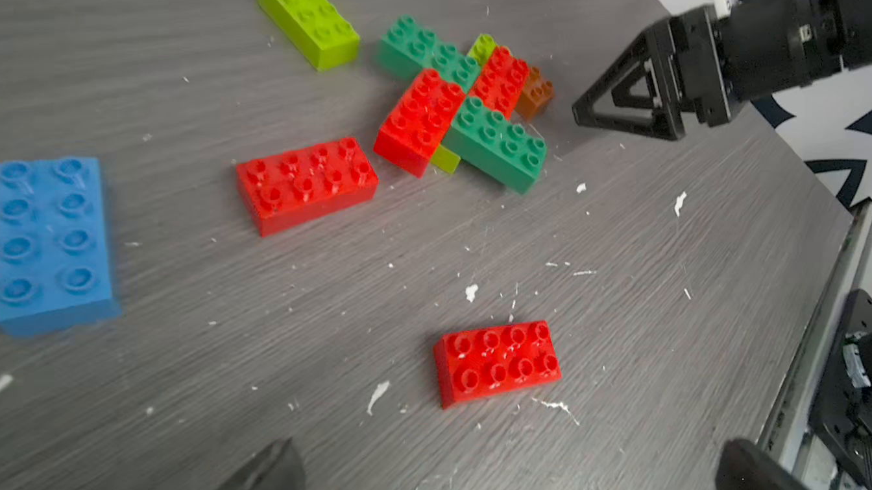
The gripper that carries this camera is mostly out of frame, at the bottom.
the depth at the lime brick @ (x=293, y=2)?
About 28.5 centimetres.

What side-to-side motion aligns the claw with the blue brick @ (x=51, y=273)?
17.1 centimetres to the left or so.

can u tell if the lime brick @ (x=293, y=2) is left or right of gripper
Left.

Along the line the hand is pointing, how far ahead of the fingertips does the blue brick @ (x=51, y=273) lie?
About 7.7 centimetres along the axis.

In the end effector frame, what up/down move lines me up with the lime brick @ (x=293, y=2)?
Estimate: 7.9 centimetres up.

